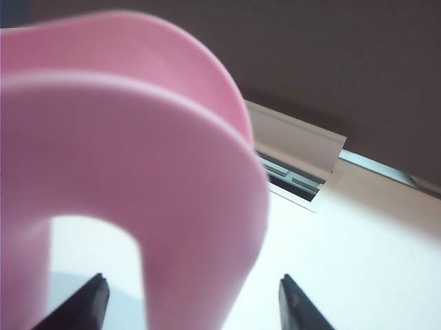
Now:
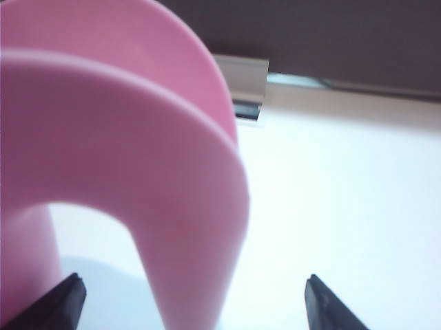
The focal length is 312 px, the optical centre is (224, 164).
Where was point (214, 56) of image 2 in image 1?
[287, 118]
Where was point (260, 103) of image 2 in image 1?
[323, 180]
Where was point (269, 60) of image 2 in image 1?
[346, 137]
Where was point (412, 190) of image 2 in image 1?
out of view
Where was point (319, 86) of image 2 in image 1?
[402, 181]
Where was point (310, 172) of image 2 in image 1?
[354, 292]
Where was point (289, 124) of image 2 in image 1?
[349, 218]
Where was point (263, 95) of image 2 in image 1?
[330, 173]
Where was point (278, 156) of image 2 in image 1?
[320, 255]
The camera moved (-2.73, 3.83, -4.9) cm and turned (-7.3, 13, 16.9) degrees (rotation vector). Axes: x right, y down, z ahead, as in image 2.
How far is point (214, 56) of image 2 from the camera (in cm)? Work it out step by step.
In image 1: (287, 118)
Lens distortion: small
Corrected for the turn = (287, 118) rotated by (7.3, -13, -16.9) degrees = (195, 71)
Disparity in x = 195 - 214 = -19 px
Pixels from centre = 195 - 224 = -29 px
Depth = (focal length * move right - pixels from centre * move ahead) / disparity = (312 * (-2.73) - (-29) * (-4.9)) / (-19) = (-851.76 - 142.1) / (-19) = -993.86 / (-19) = 52.3 cm
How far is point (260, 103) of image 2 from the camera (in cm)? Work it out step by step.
In image 1: (323, 180)
Lens distortion: small
Corrected for the turn = (323, 180) rotated by (7.3, -13, -16.9) degrees = (245, 123)
Disparity in y = 123 - 103 = 20 px
Pixels from centre = 123 - 164 = -41 px
Depth = (focal length * move down - pixels from centre * move ahead) / disparity = (312 * 3.83 - (-41) * (-4.9)) / 20 = (1194.96 - 200.9) / 20 = 994.06 / 20 = 49.7 cm
